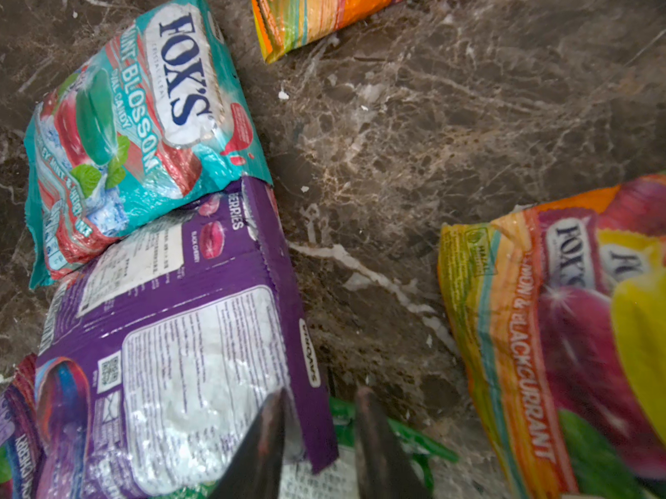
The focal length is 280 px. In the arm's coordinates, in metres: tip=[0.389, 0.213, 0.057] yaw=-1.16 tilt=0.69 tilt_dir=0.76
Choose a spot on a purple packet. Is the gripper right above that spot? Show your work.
Purple packet: at (187, 345)
Spot straight below the gripper: (318, 403)
Gap right in the picture ≈ -0.052 m
Gap up in the picture ≈ 0.017 m
Picture right, in the arm's axes = (cos(yaw), sin(yaw)) = (cos(-1.16), sin(-1.16)) = (0.399, -0.917)
Picture up, in the arm's axes = (-sin(yaw), cos(yaw)) = (0.917, 0.399)
Move = gap right * picture right + gap up * picture up = -0.052 * (0.399, -0.917) + 0.017 * (0.917, 0.399) = (-0.005, 0.054) m
New position = tip + move = (0.389, 0.213) + (-0.005, 0.054) = (0.384, 0.267) m
Length of the move = sqrt((-0.005)^2 + 0.054^2) = 0.054 m
Lined up (within 0.02 m)? 0.054 >= 0.02, so no
